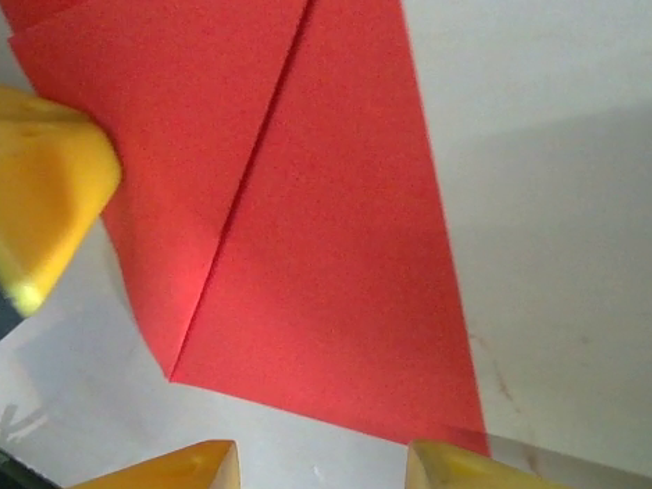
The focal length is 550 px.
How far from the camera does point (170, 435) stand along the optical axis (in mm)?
181

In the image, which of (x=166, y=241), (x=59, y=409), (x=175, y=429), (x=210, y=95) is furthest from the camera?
(x=59, y=409)

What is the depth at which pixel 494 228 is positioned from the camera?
77 mm

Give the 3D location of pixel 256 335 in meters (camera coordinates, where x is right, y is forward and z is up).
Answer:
(-0.016, 0.124, -0.021)

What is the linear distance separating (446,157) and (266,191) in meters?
0.037

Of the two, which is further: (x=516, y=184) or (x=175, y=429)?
(x=175, y=429)

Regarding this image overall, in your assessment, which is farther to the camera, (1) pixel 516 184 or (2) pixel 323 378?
(2) pixel 323 378

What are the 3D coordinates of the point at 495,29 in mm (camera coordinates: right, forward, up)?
(20, 66, 25)

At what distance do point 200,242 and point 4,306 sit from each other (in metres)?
0.041

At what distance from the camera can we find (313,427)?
12.6 cm

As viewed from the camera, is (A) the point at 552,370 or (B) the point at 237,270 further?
(B) the point at 237,270

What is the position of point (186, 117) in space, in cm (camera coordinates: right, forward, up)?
(-2.7, 10.6, 2.4)

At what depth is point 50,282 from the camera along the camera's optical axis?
0.369ft

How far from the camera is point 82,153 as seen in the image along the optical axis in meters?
0.115

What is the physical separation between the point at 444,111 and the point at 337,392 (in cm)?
6.5

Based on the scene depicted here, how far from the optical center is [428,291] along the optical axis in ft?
0.290

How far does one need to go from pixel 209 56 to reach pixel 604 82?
0.063 metres

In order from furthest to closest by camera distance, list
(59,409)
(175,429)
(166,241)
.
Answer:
(59,409)
(175,429)
(166,241)

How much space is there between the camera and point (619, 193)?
65 millimetres

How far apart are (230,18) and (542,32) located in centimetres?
4.9

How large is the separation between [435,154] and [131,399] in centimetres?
15.5

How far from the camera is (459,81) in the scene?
0.071 meters

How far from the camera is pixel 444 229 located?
0.082 m
